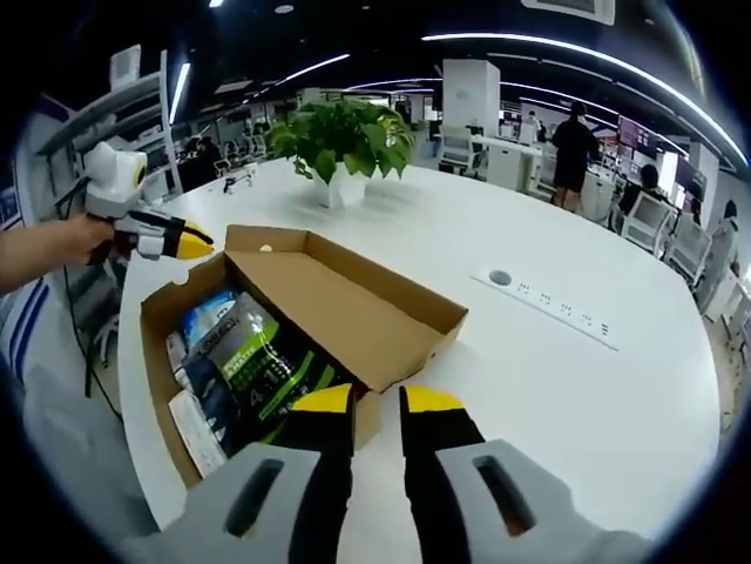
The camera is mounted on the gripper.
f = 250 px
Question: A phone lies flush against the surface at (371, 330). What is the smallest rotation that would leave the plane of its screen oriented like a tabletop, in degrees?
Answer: 30

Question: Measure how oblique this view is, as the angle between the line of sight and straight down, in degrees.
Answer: 51

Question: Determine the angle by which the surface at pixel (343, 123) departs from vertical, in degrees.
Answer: 6

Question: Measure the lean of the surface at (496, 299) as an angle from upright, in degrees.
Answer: 90

